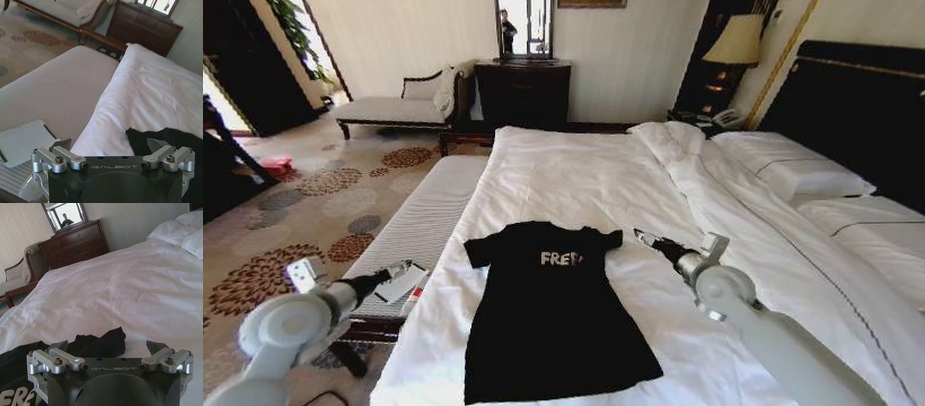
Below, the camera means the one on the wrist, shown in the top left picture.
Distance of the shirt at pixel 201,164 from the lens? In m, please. 0.541
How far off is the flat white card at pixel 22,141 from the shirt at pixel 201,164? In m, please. 0.607
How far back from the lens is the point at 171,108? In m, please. 0.798
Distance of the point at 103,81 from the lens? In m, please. 1.178
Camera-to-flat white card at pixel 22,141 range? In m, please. 0.572
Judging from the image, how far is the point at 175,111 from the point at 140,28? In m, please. 2.465
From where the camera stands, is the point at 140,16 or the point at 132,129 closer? point at 132,129
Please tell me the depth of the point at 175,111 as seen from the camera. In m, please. 0.784
